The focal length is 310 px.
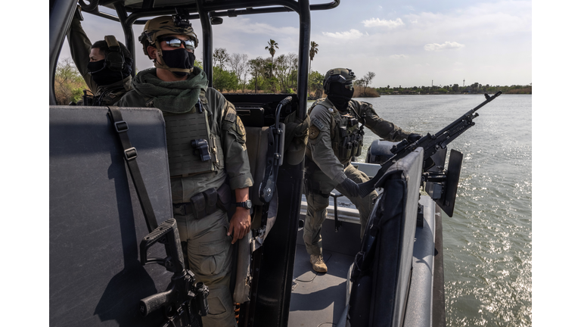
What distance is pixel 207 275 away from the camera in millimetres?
1565

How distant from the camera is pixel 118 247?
88 cm

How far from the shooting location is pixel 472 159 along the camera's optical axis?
11727mm

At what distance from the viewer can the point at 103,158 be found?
85cm

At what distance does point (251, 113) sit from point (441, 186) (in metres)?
2.01

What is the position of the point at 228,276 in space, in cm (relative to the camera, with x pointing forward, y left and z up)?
(164, 33, -60)

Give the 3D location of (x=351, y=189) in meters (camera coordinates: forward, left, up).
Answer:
(2.61, -0.51, -0.22)

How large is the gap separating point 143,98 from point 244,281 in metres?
1.06

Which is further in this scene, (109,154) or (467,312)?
(467,312)

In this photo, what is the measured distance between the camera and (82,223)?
2.58ft

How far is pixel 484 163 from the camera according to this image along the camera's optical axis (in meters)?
11.1

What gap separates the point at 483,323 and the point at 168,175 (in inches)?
158

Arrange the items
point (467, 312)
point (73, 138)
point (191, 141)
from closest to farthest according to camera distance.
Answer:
point (73, 138) < point (191, 141) < point (467, 312)

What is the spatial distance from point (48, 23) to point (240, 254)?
49.2 inches

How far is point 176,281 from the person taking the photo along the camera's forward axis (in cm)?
107

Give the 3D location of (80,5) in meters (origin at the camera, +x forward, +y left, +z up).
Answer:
(1.83, 1.24, 0.93)

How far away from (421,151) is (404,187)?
71 centimetres

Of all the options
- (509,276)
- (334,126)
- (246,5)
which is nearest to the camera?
(246,5)

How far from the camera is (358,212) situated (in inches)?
125

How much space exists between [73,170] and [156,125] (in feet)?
1.01

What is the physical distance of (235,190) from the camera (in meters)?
1.62

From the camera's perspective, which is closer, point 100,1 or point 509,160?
point 100,1
